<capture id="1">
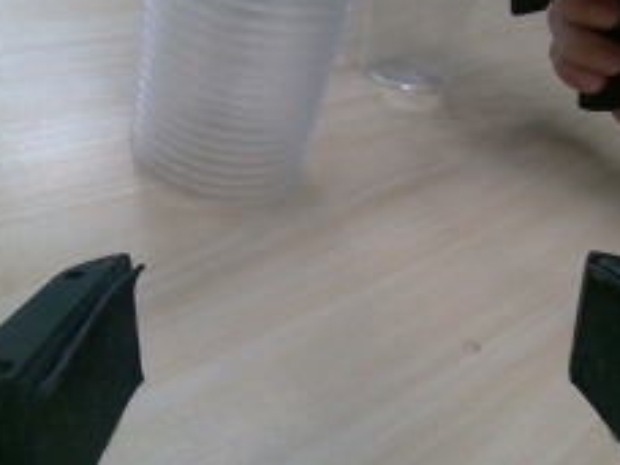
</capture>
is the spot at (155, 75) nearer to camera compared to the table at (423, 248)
Yes.
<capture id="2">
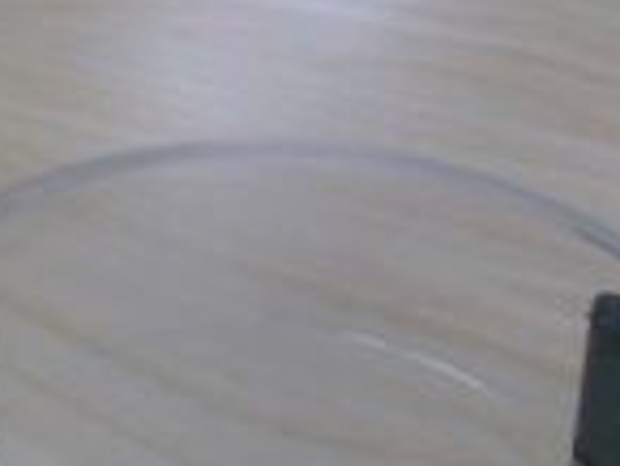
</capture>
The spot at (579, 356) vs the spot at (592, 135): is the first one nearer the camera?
Yes.
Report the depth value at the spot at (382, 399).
Approx. 6.8 in.
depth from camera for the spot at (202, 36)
Approx. 11.4 in.
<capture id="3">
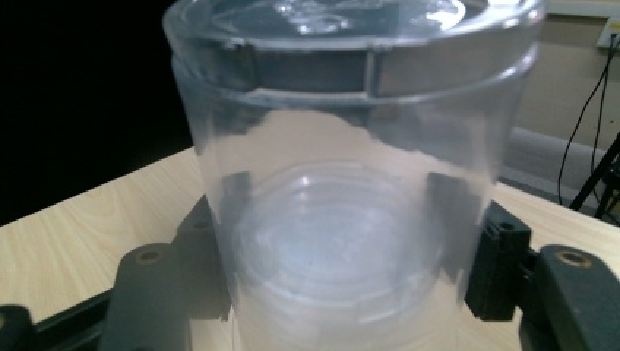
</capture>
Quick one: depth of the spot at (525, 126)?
Approx. 53.2 in.
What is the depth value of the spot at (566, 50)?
Approx. 44.9 in.
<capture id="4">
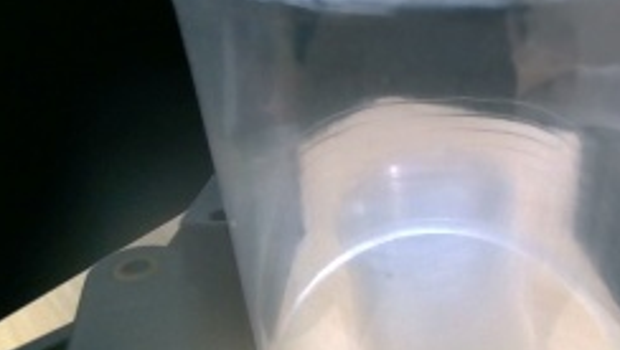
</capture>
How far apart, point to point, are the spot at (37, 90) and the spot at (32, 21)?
Approx. 4.4 in.
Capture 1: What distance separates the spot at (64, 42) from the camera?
Approx. 11.1 in.
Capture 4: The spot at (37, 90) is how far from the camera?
Approx. 36.8 in.
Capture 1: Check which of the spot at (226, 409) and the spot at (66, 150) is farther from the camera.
The spot at (66, 150).
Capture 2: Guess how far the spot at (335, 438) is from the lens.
Approx. 6.8 in.
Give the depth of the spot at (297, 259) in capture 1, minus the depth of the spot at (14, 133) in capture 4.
-28.2 in.
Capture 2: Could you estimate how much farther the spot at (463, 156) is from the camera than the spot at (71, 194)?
Approx. 3.4 in.
